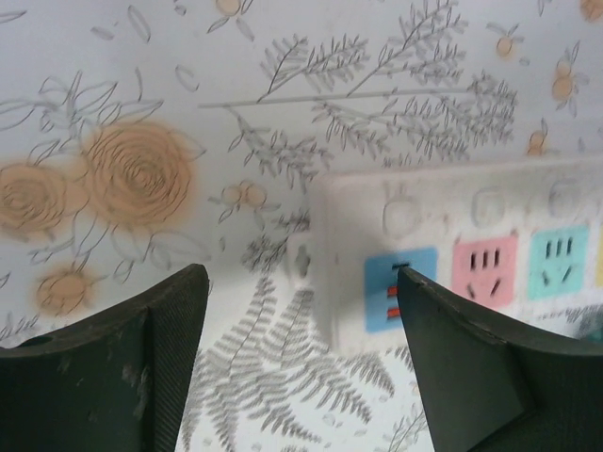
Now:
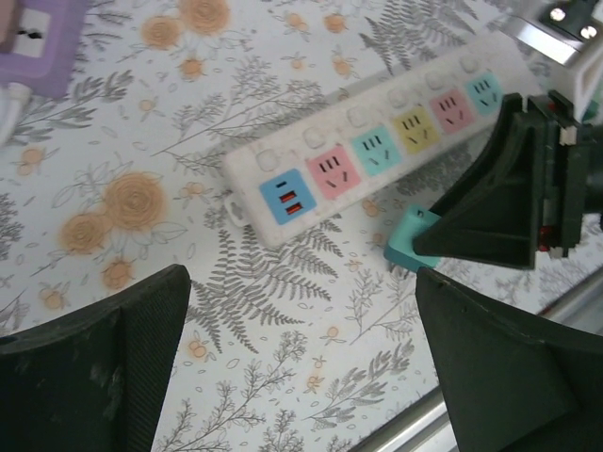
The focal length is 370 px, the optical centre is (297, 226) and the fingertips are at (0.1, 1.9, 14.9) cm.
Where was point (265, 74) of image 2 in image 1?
[449, 42]
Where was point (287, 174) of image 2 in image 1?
[418, 253]
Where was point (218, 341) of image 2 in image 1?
[189, 435]
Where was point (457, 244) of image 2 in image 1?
out of view
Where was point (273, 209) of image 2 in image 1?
[369, 303]
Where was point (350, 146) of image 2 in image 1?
[527, 242]
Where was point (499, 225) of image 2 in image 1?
out of view
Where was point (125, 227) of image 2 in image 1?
[106, 217]
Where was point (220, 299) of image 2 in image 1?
[218, 380]
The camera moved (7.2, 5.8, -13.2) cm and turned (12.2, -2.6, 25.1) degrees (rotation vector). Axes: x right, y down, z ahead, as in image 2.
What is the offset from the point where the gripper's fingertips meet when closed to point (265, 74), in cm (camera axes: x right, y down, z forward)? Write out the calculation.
Match in image 1: (449, 42)
Lens distortion: small
With the camera's turn undone = (449, 42) rotated by (-12.2, 2.6, -25.1) degrees = (384, 83)
Disparity in x = 384 - 265 = 119 px
Pixels from centre = 384 - 297 = 87 px
Depth = (focal length * move right - pixels from centre * move ahead) / disparity = (370 * 7.2 - 87 * (-13.2)) / 119 = (2664 - (-1148.4)) / 119 = 3812.4 / 119 = 32.0 cm
Right of the camera = (x - centre x) * depth / focal length = (265 - 297) * 32.0 / 370 = -2.8 cm
Down from the camera = (y - centre y) * depth / focal length = (74 - 226) * 32.0 / 370 = -13.1 cm
From the fingertips = (right, down, depth) - fingertips = (-2.8, -13.1, 32.0) - (0.1, 1.9, 14.9) = (-2.9, -15.0, 17.1) cm
Between the fingers? no
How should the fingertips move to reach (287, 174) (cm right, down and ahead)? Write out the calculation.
Match in image 1: (418, 253)
Lens distortion: small
With the camera's turn undone = (418, 253) rotated by (-12.2, 2.6, -25.1) degrees = (457, 272)
Disparity in x = 457 - 287 = 170 px
Pixels from centre = 457 - 297 = 160 px
Depth = (focal length * move right - pixels from centre * move ahead) / disparity = (370 * 7.2 - 160 * (-13.2)) / 170 = (2664 - (-2112)) / 170 = 4776 / 170 = 28.1 cm
Right of the camera = (x - centre x) * depth / focal length = (287 - 297) * 28.1 / 370 = -0.8 cm
Down from the camera = (y - centre y) * depth / focal length = (174 - 226) * 28.1 / 370 = -3.9 cm
From the fingertips = (right, down, depth) - fingertips = (-0.8, -3.9, 28.1) - (0.1, 1.9, 14.9) = (-0.9, -5.8, 13.2) cm
Between the fingers? no
